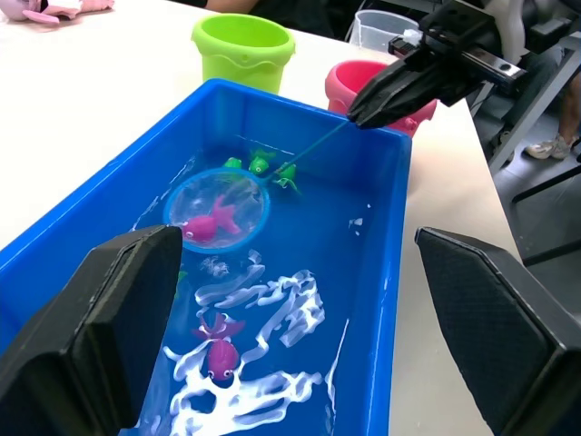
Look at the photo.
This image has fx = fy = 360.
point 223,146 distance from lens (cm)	34
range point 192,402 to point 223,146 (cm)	23
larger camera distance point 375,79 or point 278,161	point 278,161
